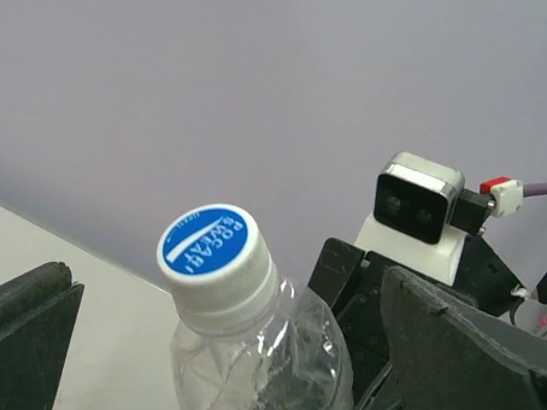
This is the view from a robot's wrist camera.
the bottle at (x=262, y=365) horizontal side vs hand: Right
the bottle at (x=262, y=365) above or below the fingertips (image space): Below
